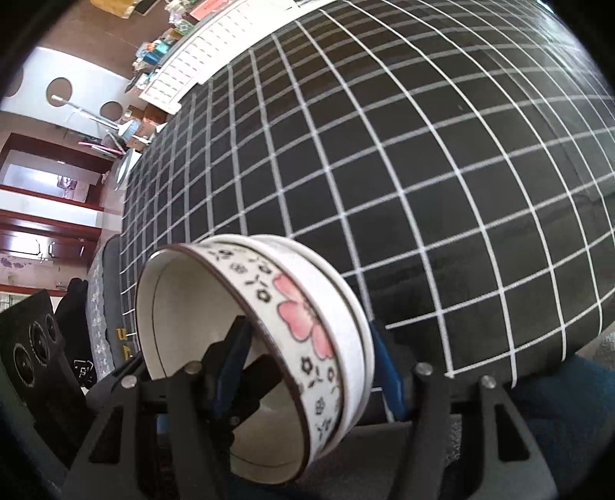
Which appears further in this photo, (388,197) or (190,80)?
(190,80)

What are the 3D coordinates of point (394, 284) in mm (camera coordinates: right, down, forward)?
(66, 18, 171)

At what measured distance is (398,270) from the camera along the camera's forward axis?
0.562 feet

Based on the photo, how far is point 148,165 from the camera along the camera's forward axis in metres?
0.424

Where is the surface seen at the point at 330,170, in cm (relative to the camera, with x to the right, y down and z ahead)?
(2.0, -8.4, 20.7)

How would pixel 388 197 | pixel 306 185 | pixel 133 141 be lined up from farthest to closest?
pixel 133 141 → pixel 306 185 → pixel 388 197

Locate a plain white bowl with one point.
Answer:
(308, 254)

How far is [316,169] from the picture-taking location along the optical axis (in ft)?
0.700

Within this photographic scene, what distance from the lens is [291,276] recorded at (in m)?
0.094

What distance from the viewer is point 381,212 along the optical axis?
0.595ft

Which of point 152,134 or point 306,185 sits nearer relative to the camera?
point 306,185

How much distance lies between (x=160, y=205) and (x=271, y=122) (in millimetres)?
254

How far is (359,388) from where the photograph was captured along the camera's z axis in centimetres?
9.4

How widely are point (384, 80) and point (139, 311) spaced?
30.2 centimetres

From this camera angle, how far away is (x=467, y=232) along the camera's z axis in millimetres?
148

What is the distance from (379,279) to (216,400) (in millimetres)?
145

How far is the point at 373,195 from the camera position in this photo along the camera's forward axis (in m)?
0.186

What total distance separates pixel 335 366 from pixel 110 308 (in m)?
0.797
